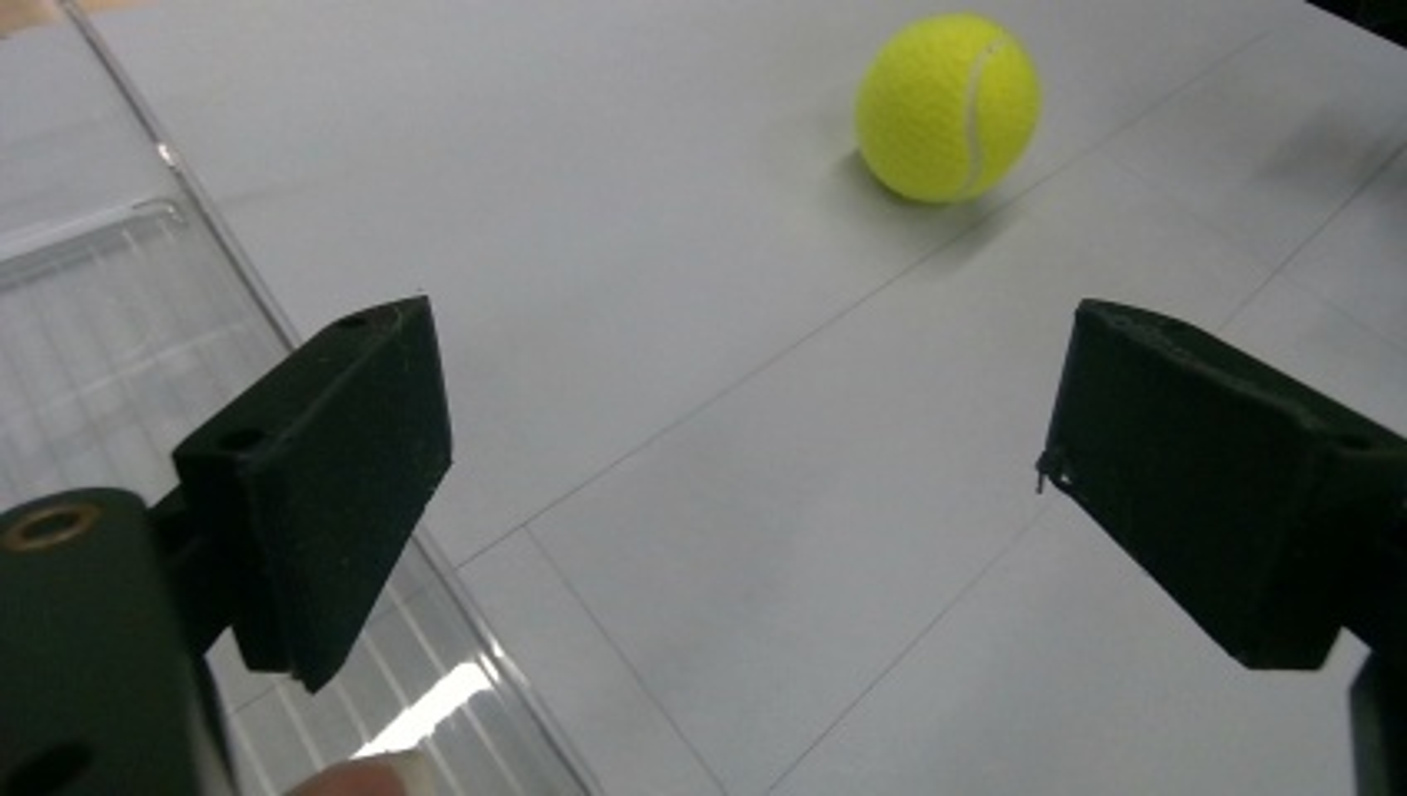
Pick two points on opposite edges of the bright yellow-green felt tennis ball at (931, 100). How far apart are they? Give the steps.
True size ≈ 6.2 cm
Edge pixels: (870, 69), (1024, 147)
Size in the image = √((1024 − 870)² + (147 − 69)²) = 173 px
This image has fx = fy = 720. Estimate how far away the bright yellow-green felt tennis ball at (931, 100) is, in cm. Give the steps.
Depth = focal length × true size / size in the image = 720 × 6.2 / 173 = 25.8 cm
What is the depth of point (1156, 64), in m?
0.384
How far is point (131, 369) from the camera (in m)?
0.201
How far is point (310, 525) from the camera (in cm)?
6.8
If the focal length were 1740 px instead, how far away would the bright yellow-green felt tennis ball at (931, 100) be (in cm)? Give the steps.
Depth = focal length × true size / size in the image = 1740 × 6.2 / 173 = 62.4 cm
